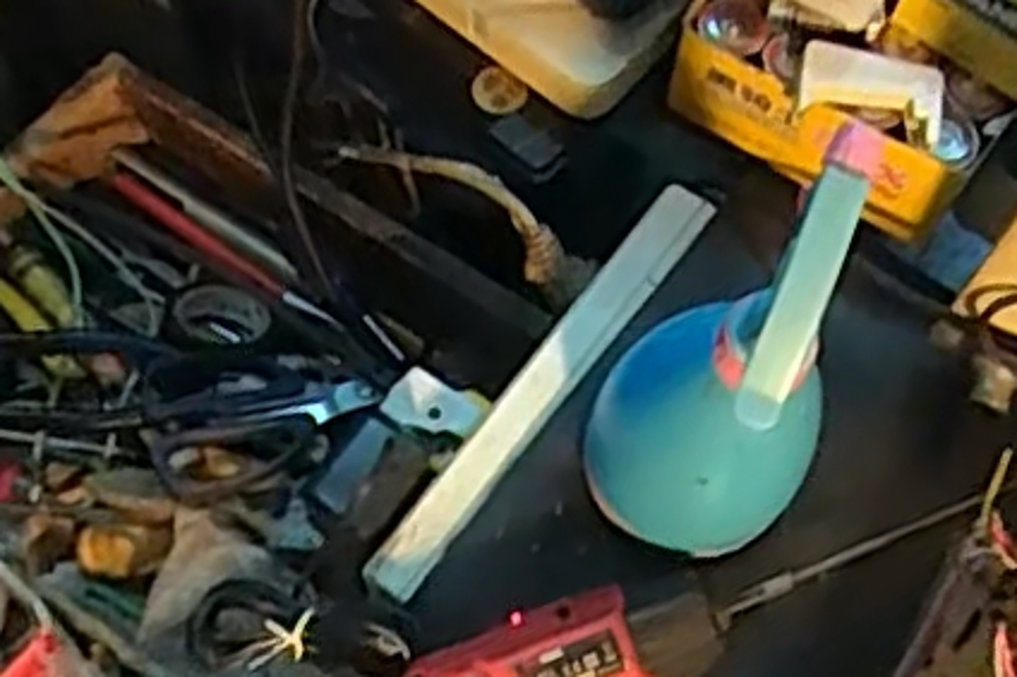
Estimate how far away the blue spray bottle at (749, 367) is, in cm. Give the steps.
Endpoints: (882, 147), (581, 454)
True span ≈ 14.8 cm
Span in pixels = √((882 - 581)² + (454 - 147)²) = 430 px
Focal length ≈ 1360 px
Distance from the camera = focal length × true span / span in pixels = 1360 × 14.8 / 430 = 46.8 cm
